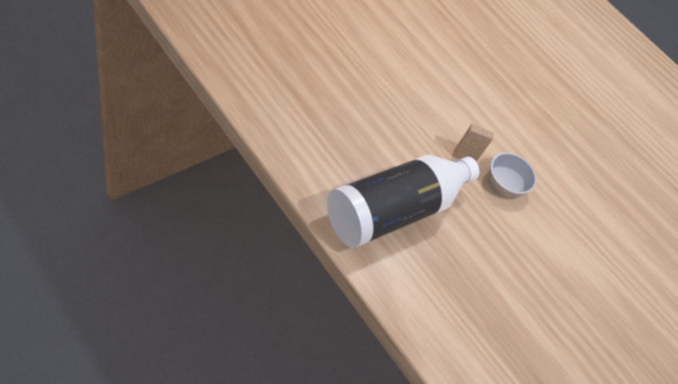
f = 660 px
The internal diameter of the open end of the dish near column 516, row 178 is 0.059 m.
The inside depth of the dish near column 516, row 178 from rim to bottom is 0.019 m.
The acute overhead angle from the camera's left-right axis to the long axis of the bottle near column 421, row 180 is 31 degrees.
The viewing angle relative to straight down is 36 degrees.
